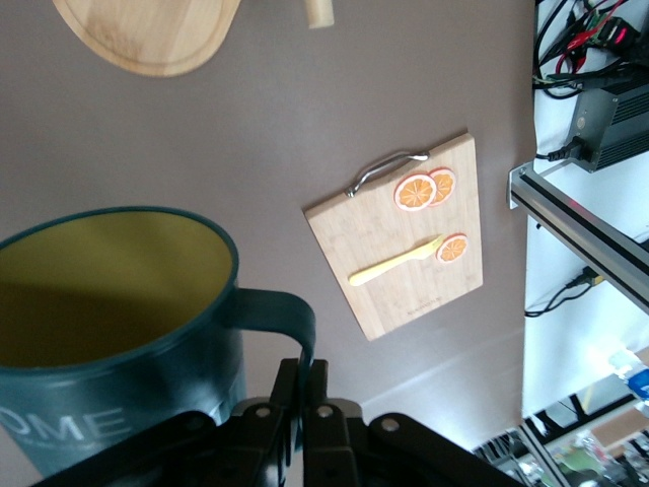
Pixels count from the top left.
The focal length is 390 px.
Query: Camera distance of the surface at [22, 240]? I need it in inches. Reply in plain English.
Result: The camera sees the surface at [22, 240] at a depth of 5.3 in.
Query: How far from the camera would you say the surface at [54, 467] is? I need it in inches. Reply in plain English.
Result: The picture puts the surface at [54, 467] at a depth of 4.4 in.
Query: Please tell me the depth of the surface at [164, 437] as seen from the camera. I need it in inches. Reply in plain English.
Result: The surface at [164, 437] appears at a camera distance of 4.1 in.
